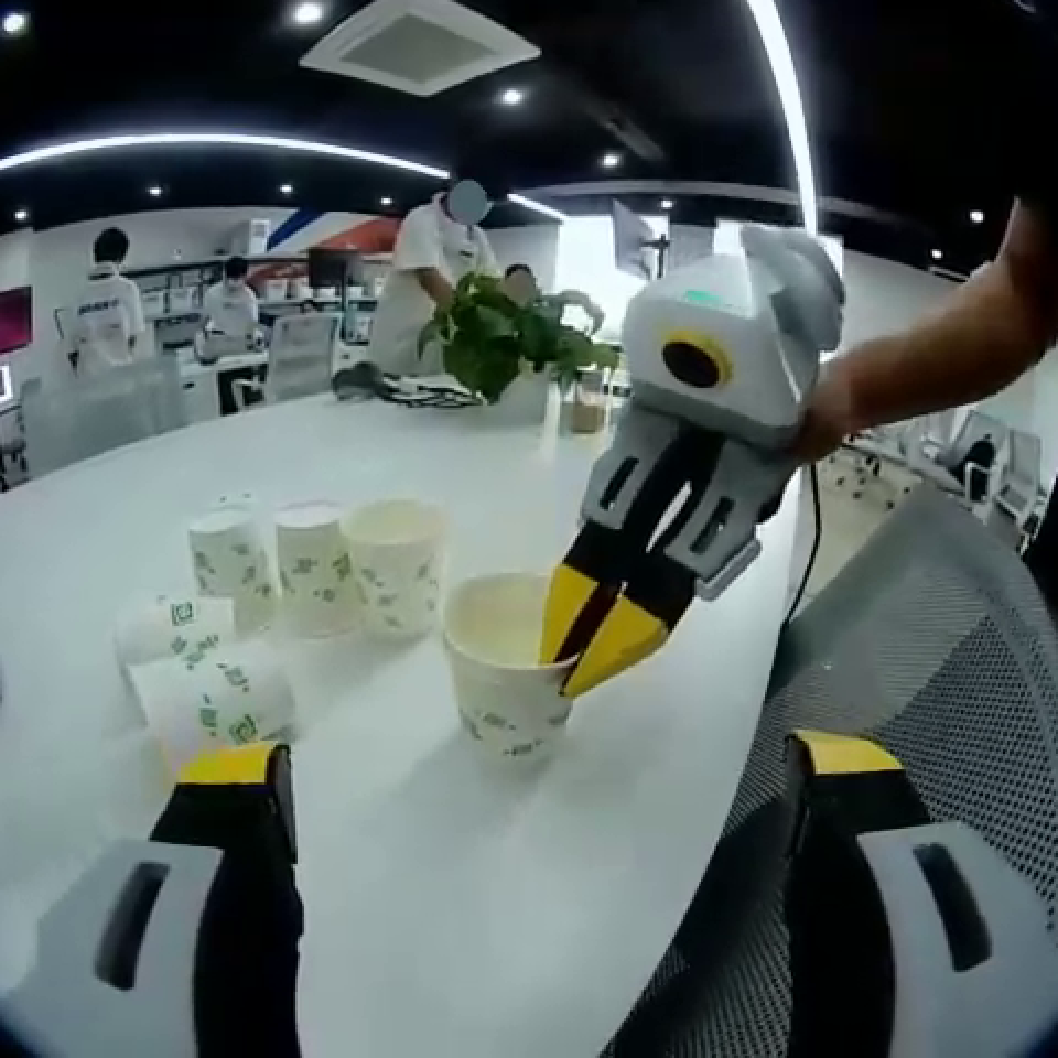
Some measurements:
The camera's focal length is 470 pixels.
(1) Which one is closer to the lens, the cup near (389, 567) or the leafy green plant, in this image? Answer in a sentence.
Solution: The cup is the nearer one.
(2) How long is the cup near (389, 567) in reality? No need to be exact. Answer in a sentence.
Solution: It comes to about 10cm.
